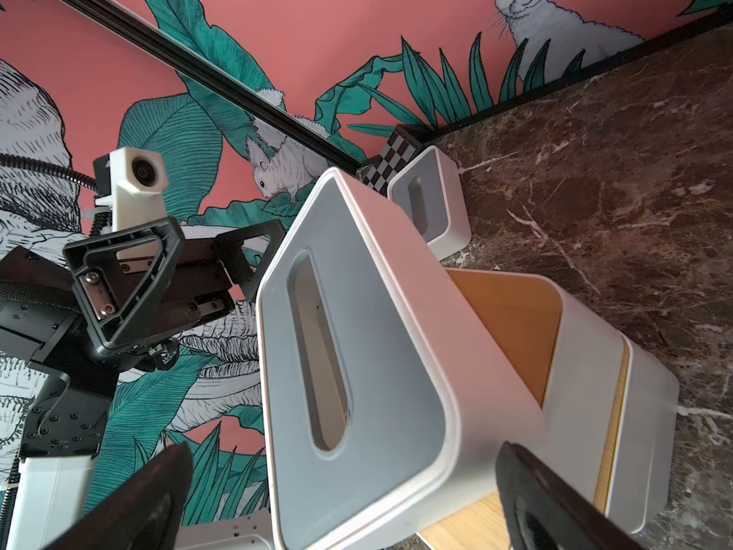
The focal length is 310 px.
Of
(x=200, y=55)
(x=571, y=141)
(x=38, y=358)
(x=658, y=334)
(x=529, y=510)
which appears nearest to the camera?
(x=529, y=510)

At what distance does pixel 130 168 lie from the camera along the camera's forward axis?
0.706 feet

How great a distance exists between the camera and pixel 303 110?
2.404 ft

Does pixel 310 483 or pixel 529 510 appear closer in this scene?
pixel 529 510

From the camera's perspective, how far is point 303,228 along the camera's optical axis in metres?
0.206

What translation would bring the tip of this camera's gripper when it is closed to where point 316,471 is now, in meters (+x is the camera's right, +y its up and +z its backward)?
(-0.015, -0.030, -0.043)

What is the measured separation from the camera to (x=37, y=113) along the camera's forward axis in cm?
49.2

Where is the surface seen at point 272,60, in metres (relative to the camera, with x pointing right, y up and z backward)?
(-0.187, 0.394, -0.602)

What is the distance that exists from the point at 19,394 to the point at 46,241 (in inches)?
10.21

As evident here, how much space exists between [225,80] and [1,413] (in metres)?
0.733

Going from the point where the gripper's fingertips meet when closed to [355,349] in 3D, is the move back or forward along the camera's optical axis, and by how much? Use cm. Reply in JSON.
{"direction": "forward", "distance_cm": 4.3}

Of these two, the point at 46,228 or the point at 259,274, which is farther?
the point at 46,228

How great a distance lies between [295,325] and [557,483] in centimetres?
14.3

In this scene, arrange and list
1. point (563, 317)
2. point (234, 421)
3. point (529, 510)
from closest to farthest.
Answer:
point (529, 510)
point (563, 317)
point (234, 421)

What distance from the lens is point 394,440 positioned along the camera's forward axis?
0.352 feet

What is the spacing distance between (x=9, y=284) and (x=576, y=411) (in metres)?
0.362

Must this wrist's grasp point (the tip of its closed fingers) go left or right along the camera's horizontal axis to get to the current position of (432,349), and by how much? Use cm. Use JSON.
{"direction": "right", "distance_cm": 3.0}

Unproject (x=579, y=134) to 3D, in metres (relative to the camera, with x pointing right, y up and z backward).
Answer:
(0.282, 0.175, -0.444)

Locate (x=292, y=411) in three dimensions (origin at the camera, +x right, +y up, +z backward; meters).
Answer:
(-0.041, -0.070, -0.165)

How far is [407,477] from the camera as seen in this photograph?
0.100 meters

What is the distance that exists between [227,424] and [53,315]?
61.2 cm

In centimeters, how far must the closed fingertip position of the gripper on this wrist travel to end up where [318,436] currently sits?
5.6

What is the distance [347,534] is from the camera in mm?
113

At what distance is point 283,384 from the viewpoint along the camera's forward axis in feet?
0.594

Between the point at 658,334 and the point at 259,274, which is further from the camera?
the point at 658,334

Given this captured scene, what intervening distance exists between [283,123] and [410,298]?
30.27 inches

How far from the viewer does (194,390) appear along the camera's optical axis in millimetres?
674
